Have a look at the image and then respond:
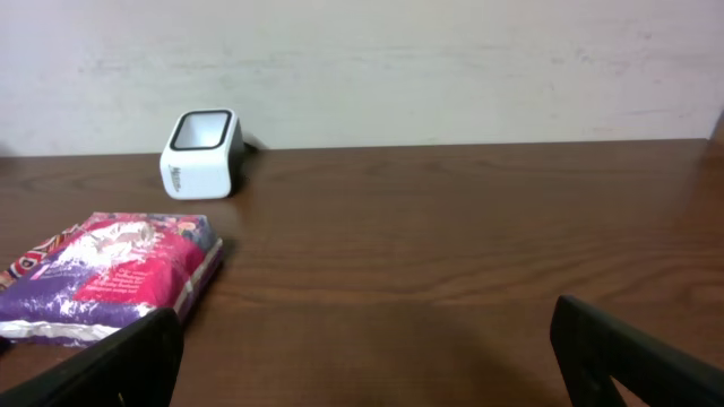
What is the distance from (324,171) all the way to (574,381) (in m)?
0.480

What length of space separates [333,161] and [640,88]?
482mm

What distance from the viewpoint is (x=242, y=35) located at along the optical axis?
1.701ft

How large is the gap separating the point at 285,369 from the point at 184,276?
113 mm

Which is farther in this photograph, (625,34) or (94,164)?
(94,164)

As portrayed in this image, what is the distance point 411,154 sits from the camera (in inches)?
23.18

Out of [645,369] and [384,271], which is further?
[384,271]

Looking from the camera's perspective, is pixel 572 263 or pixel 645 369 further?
pixel 572 263

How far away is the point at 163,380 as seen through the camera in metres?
0.085

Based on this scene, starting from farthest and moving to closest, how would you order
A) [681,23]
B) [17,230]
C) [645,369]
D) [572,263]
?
1. [681,23]
2. [17,230]
3. [572,263]
4. [645,369]

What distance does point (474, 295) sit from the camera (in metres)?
0.327

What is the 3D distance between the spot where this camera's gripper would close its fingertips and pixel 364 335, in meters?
0.214

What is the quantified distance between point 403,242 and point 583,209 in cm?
22.7

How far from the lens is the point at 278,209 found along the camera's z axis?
1.515ft

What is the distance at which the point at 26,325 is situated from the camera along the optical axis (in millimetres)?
271

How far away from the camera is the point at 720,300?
31.1 cm

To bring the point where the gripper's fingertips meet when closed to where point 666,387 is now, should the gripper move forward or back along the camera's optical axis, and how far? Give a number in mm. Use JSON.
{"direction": "back", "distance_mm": 32}

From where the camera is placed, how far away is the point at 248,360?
0.279m

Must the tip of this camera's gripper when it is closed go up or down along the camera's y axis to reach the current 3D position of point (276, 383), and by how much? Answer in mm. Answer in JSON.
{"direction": "down", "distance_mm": 96}

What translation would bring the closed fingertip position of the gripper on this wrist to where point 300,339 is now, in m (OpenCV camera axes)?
(-0.047, 0.076, 0.199)

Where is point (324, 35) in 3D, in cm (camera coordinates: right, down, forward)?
(-4.9, -23.5, 51.7)

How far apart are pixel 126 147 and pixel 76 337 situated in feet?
1.428

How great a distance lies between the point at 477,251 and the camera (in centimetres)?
37.9

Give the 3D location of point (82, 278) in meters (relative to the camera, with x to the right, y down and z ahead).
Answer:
(-0.211, 0.059, 0.277)

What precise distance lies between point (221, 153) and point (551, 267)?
0.391m

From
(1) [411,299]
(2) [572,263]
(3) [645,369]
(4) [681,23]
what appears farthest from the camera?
(4) [681,23]

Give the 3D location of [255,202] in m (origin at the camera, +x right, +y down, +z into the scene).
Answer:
(-0.135, 0.001, 0.477)
